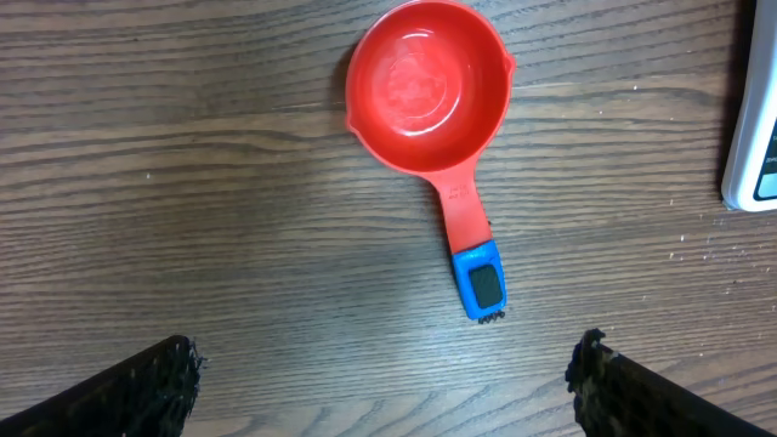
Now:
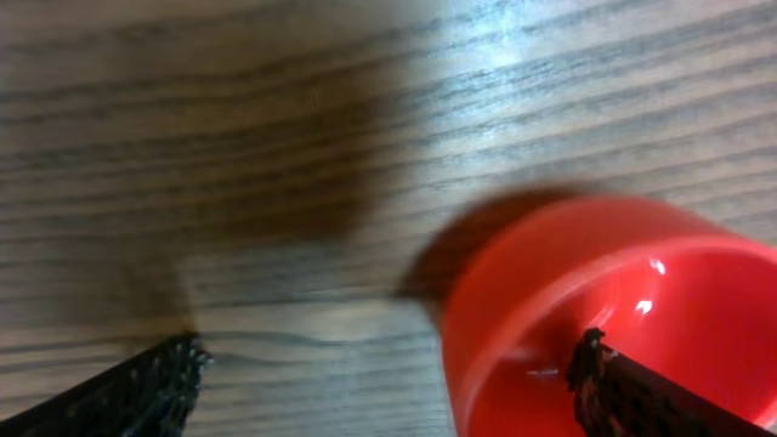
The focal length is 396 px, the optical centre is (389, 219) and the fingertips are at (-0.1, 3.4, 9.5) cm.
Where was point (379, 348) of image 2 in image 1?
[330, 142]
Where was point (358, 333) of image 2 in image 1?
[317, 132]
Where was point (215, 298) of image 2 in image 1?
[241, 108]
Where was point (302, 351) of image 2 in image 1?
[288, 143]
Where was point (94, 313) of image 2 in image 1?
[176, 117]
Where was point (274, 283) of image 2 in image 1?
[272, 99]
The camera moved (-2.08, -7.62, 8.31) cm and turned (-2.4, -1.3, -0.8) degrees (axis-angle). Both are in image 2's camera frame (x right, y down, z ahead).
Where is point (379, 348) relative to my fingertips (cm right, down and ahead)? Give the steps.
Match in image 1: (330, 142)
Lens distortion: small
Corrected for the turn = (330, 142) rotated by (2.4, 1.3, 0.8) degrees = (340, 124)
Shift in y = 124 − 348 = -224 px
Pixels from centre = 124 − 219 = -95 px
Depth = (focal length × move down − pixels from centre × move ahead) / shift = (396 × (-7.62) − (-95) × 8.31) / (-224) = (-3017.52 − (-789.45)) / (-224) = -2228.07 / (-224) = 9.9 cm
Right of the camera = (x − centre x) × depth / focal length = (379 − 389) × 9.9 / 396 = -0.2 cm
Down from the camera = (y − centre y) × depth / focal length = (348 − 219) × 9.9 / 396 = 3.2 cm
From the fingertips = (right, down, depth) − fingertips = (-0.2, 3.2, 9.9) − (-0.1, 3.4, 9.5) = (-0.1, -0.2, 0.4) cm
If I closed now, would that point be between the fingertips? yes
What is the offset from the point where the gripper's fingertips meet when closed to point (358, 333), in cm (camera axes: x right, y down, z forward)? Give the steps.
Match in image 1: (317, 132)
Lens distortion: small
Corrected for the turn = (317, 132) rotated by (2.4, 1.3, 0.8) degrees = (327, 114)
Shift in y = 114 − 333 = -219 px
Pixels from centre = 114 − 219 = -105 px
Depth = (focal length × move down − pixels from centre × move ahead) / shift = (396 × (-7.62) − (-105) × 8.31) / (-219) = (-3017.52 − (-872.55)) / (-219) = -2144.97 / (-219) = 9.8 cm
Right of the camera = (x − centre x) × depth / focal length = (358 − 389) × 9.8 / 396 = -0.8 cm
Down from the camera = (y − centre y) × depth / focal length = (333 − 219) × 9.8 / 396 = 2.8 cm
From the fingertips = (right, down, depth) − fingertips = (-0.8, 2.8, 9.8) − (-0.1, 3.4, 9.5) = (-0.7, -0.6, 0.3) cm
If I closed now, would that point be between the fingertips? maybe
